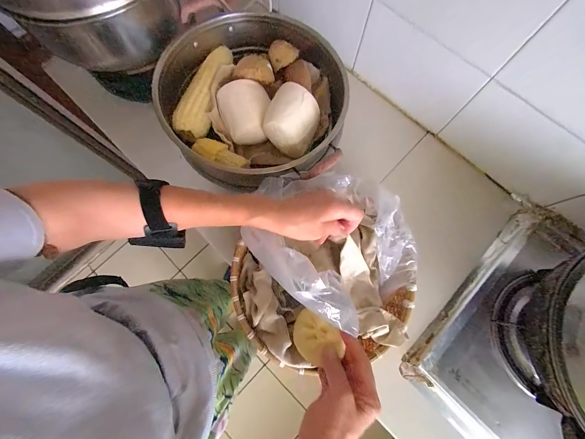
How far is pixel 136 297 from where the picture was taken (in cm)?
38.6

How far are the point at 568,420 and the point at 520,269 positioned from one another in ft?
0.849

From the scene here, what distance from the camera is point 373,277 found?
0.442 meters

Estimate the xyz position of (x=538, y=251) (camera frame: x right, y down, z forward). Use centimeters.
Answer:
(48.9, 6.5, 50.9)

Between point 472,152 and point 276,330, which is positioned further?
point 472,152

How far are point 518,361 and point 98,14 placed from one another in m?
0.896

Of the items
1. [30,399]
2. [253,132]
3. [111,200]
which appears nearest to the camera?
[30,399]

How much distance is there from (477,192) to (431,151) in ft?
0.440

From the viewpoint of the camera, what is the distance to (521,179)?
52.9 centimetres

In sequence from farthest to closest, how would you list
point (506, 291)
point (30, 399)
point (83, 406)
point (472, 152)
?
point (472, 152), point (506, 291), point (83, 406), point (30, 399)

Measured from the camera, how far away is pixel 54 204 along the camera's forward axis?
24.7 cm

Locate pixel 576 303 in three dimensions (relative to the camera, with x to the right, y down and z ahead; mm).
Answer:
(405, 120, 364)

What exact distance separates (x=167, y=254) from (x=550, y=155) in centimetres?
141.9

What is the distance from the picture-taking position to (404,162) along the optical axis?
59.2cm

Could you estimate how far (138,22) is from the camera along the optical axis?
1.353 feet

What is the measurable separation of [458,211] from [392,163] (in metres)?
0.183

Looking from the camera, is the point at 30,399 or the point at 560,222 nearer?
the point at 30,399

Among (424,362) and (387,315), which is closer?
(387,315)

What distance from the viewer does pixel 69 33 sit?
39.9 cm

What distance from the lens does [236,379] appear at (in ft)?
1.706

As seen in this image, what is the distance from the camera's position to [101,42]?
0.421 m

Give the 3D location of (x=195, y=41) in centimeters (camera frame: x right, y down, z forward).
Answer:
(-18.2, -33.3, 47.8)

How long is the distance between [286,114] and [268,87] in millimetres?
96
